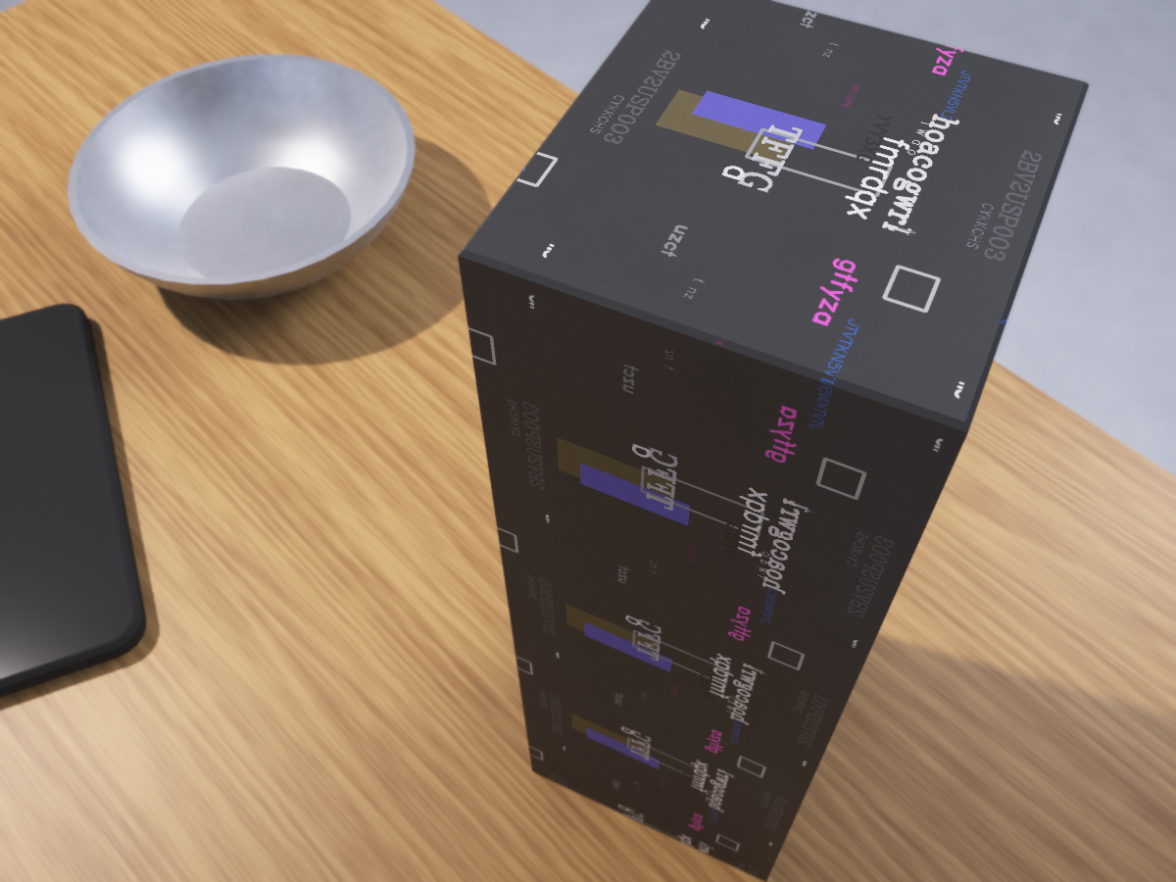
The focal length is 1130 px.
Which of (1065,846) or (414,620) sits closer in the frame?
(1065,846)

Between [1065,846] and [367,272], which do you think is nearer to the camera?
[1065,846]

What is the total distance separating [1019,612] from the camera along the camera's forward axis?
34.5 cm

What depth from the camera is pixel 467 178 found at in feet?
1.510

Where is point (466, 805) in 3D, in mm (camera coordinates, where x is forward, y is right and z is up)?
(312, -33, -100)

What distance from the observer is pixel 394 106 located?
43.1 centimetres

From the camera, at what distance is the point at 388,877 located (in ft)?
0.988

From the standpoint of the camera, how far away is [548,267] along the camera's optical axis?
0.492ft

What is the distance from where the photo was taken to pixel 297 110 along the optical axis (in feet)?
1.498

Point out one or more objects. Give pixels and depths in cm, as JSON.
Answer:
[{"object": "box", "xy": [739, 386], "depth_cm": 14.7}]

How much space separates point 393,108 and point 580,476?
0.290 meters

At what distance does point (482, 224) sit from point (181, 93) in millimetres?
342

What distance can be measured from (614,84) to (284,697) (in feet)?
0.737

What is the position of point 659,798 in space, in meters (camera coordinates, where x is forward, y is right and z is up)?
(0.286, 0.018, -0.090)

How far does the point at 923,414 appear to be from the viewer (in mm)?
136

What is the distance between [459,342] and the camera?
40.9 cm

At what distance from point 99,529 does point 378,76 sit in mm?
245
